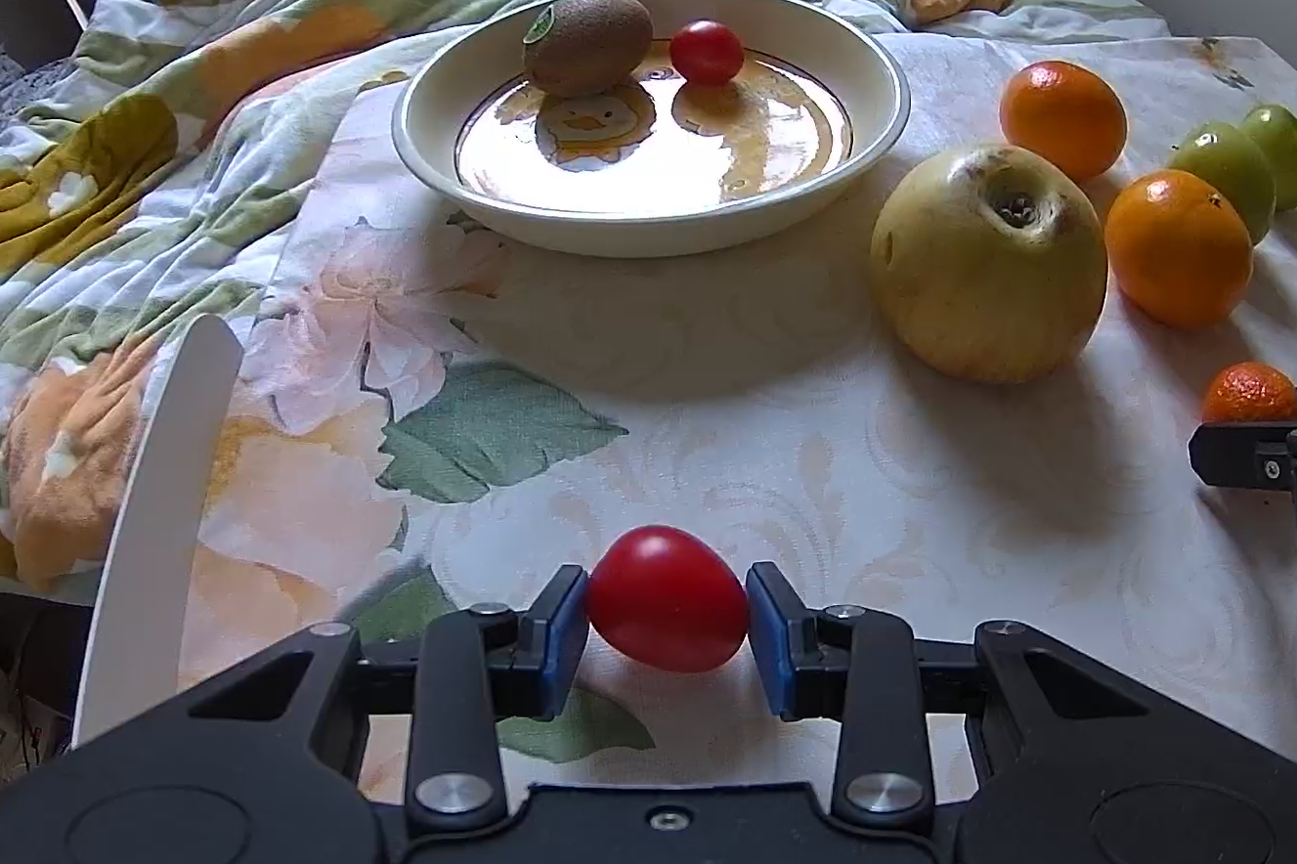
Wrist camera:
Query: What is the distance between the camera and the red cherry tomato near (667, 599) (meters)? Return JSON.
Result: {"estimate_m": 0.132}
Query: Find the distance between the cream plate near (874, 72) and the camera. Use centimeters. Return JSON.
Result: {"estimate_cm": 25.4}
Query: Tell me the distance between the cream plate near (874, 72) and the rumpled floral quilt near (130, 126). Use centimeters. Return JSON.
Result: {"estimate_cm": 80.7}
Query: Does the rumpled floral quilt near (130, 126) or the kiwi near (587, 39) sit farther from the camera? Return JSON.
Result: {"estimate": "rumpled floral quilt"}
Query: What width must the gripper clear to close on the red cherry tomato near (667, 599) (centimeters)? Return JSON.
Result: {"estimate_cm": 3.2}
